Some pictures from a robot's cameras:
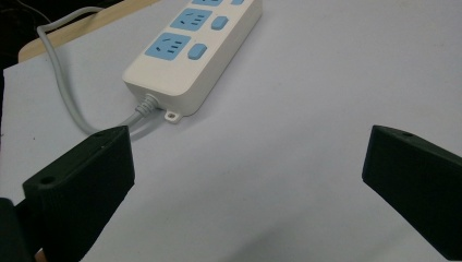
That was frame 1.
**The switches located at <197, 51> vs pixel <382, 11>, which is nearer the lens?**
The switches located at <197, 51>.

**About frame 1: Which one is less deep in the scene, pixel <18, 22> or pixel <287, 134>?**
Pixel <287, 134>.

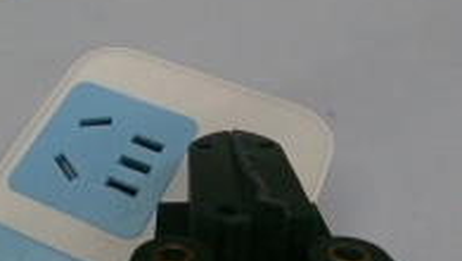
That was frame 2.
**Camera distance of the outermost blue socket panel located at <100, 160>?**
11.5 centimetres.

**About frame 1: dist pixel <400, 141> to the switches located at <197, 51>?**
16.6 centimetres.

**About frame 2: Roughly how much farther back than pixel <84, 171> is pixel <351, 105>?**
5.0 centimetres.

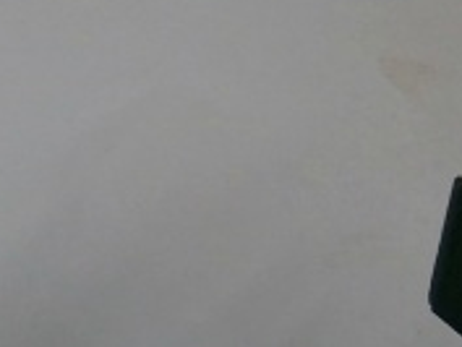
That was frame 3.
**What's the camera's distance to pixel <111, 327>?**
17.3 centimetres.

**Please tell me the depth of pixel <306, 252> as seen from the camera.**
19.7 centimetres.

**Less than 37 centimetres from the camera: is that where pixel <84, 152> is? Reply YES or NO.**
YES.

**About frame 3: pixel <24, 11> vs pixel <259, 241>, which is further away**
Pixel <24, 11>.

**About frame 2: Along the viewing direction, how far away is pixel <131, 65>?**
13.2 centimetres.

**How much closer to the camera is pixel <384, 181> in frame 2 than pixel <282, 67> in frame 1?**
7.1 centimetres.

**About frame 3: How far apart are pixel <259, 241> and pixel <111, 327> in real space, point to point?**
5.8 centimetres.

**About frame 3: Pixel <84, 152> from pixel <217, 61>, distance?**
7.3 centimetres.

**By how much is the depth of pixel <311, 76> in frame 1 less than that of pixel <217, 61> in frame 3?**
4.2 centimetres.

